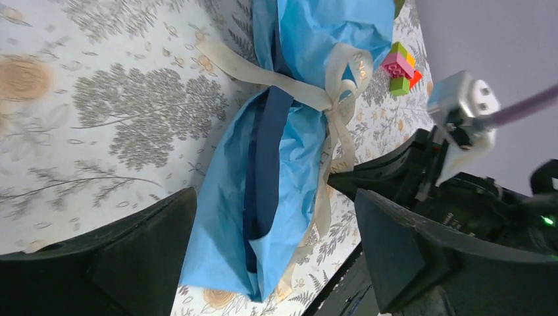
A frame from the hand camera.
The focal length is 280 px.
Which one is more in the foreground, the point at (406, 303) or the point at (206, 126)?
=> The point at (406, 303)
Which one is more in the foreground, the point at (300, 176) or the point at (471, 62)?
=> The point at (300, 176)
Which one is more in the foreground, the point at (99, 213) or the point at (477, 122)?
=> The point at (477, 122)
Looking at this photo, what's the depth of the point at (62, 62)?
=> Around 8.1 inches
